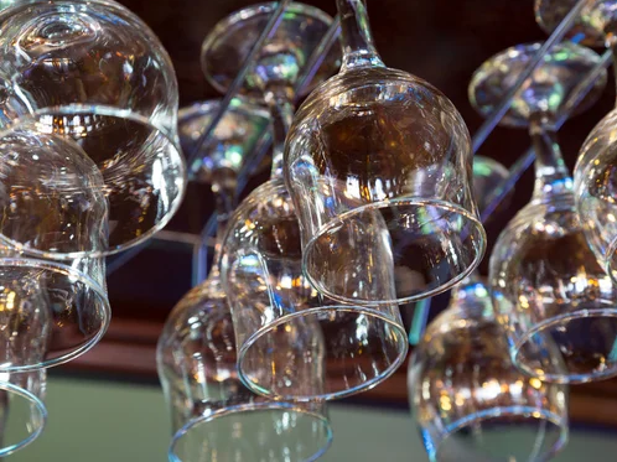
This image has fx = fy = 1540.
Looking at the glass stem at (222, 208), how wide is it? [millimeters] 10 mm
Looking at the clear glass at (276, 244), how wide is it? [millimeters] 70 mm
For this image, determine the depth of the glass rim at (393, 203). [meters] 0.552 m
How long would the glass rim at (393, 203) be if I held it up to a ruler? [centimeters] 6.9 cm
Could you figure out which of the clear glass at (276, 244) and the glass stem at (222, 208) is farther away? the glass stem
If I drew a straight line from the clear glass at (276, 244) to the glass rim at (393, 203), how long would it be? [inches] 3.5 in
